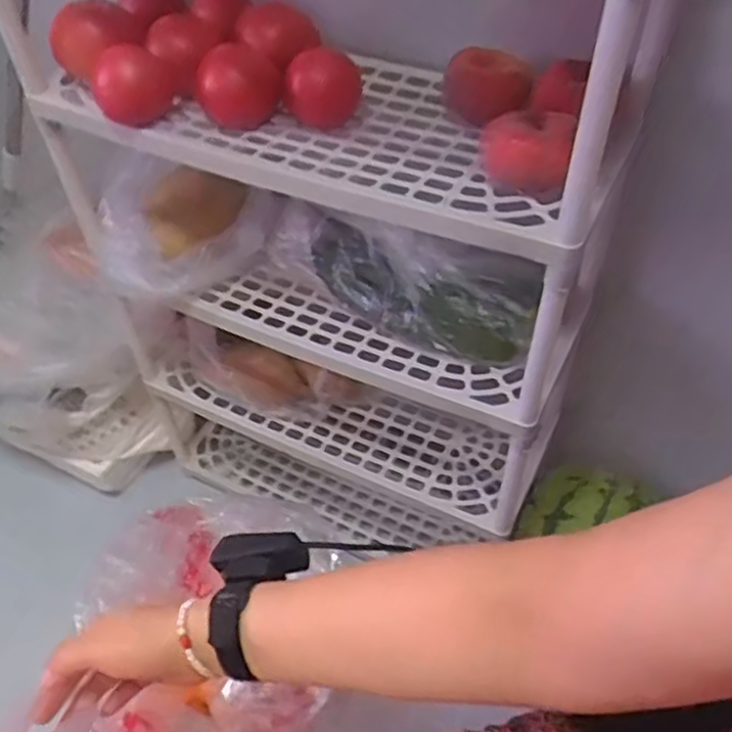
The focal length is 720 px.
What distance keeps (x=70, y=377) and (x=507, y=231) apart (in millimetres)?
696

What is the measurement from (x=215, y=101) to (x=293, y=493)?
640 millimetres

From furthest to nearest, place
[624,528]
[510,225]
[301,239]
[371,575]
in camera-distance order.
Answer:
[301,239], [510,225], [371,575], [624,528]

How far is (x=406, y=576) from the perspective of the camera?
449mm

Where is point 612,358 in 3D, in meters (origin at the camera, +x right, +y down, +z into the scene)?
(0.350, -0.011, 1.021)

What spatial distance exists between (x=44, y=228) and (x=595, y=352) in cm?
80.8

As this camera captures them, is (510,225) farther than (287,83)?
No

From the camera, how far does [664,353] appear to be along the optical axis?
101.4 centimetres

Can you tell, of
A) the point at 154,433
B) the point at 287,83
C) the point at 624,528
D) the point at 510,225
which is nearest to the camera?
the point at 624,528

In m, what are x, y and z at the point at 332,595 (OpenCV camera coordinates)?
(-0.022, 0.149, 0.466)

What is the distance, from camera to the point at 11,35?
629 mm

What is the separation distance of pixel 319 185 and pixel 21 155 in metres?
0.587

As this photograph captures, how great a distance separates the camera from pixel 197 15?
0.668m

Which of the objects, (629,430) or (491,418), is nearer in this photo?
(491,418)

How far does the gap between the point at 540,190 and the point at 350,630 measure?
339 mm

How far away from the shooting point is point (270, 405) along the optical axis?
0.924 m

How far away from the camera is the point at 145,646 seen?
50.3cm

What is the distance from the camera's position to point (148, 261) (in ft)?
2.401

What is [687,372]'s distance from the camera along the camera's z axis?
104.2 centimetres

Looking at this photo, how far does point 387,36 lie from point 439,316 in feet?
0.928

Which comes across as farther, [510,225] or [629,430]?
[629,430]

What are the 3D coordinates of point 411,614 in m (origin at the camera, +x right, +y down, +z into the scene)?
(0.027, 0.150, 0.434)

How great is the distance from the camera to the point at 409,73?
695mm
